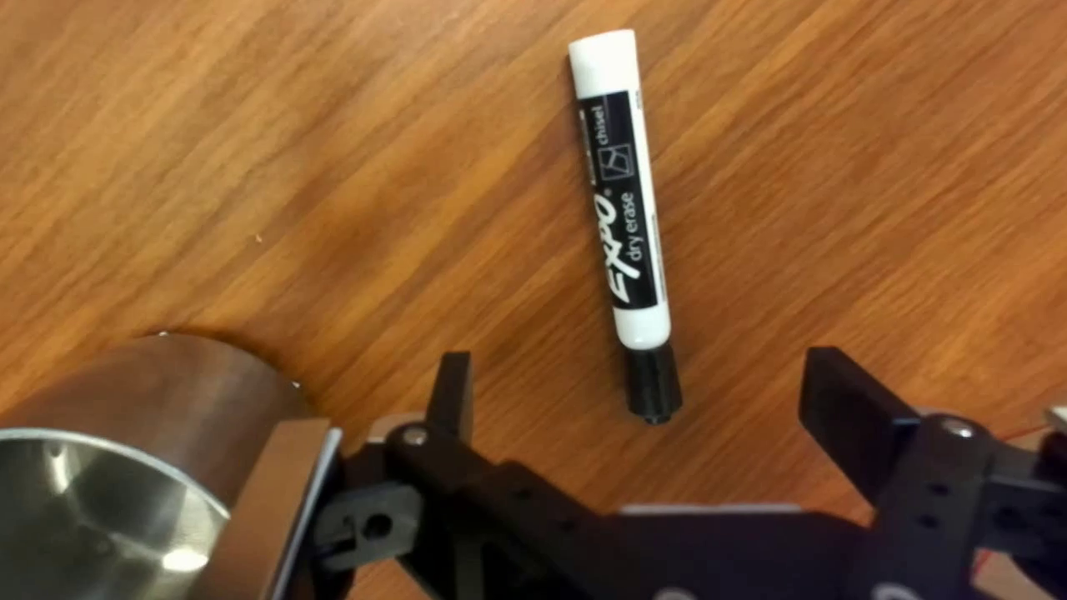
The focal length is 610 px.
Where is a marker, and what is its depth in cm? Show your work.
Position in the image: (622, 199)
Edges: (600, 34), (649, 422)
Size in pixels = √((649 - 600)² + (422 - 34)²) = 391 px
Physical size ≈ 12.4 cm
Depth = focal length · physical size / size in pixels = 610 · 12.4 / 391 = 19.3 cm
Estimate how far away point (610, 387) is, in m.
0.219
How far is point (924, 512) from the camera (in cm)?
8.5
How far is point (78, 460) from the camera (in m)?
0.204
